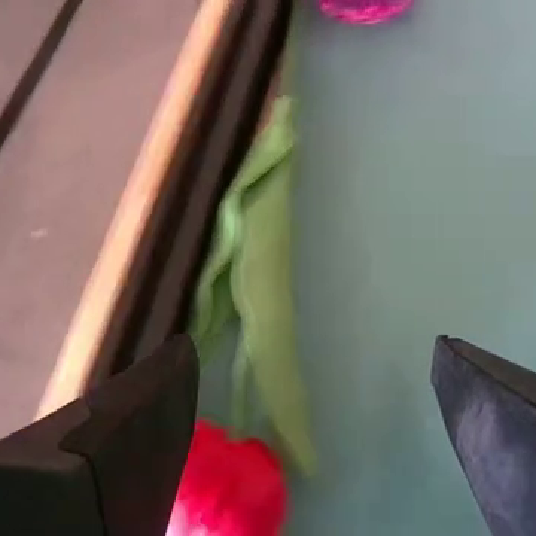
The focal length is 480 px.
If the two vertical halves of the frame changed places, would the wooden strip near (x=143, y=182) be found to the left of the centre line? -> No.
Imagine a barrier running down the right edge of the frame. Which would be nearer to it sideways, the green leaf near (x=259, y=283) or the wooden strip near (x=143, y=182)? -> The green leaf.
